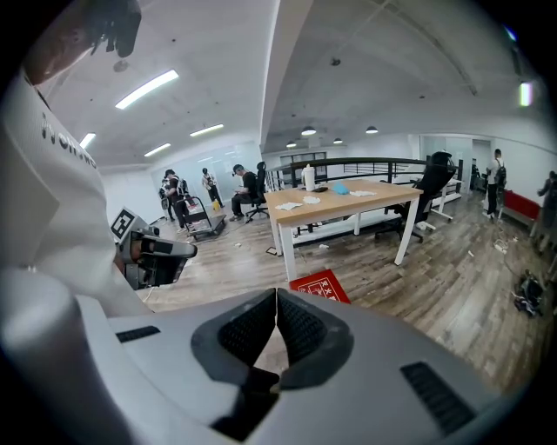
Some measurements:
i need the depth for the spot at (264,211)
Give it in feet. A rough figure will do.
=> 10 feet.
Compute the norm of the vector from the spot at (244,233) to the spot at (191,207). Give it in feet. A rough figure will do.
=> 4 feet.
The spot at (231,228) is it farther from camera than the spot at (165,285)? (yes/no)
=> Yes.
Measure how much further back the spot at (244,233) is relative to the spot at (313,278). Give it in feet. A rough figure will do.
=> 6 feet.
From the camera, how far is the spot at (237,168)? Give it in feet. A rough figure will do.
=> 8 feet.
